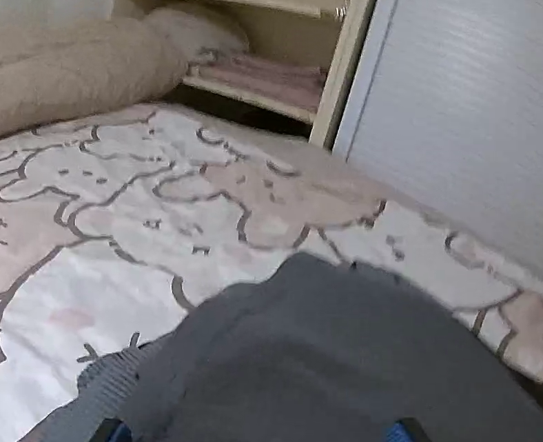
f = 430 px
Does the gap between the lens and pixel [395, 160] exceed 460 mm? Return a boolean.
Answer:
True
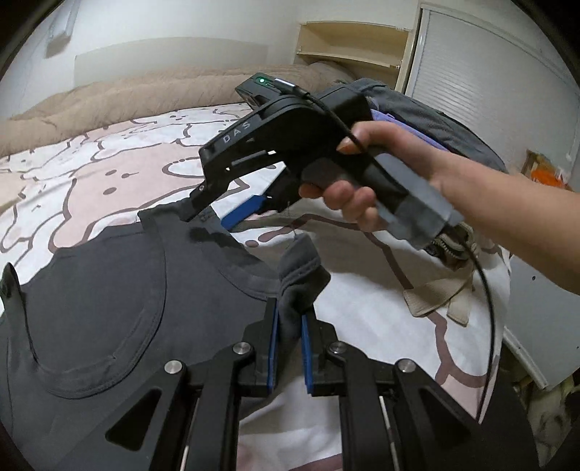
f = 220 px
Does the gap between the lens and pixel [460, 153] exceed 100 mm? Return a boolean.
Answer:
True
